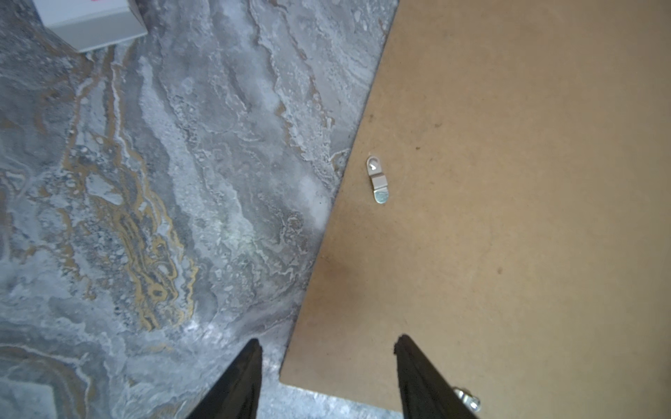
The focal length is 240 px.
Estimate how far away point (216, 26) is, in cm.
11.2
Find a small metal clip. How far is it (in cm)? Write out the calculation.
Pixel: (381, 191)
Edges: (371, 155), (384, 202)
Size in pixels = sqrt((384 - 371)^2 + (202 - 155)^2) = 49 px
Actual size: about 2.5 cm
Depth = focal length * actual size / size in pixels = 240 * 2.5 / 49 = 12.2 cm
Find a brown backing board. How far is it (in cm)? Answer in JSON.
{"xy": [509, 259], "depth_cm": 14.3}
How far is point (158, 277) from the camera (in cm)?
10.9
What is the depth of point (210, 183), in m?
0.112
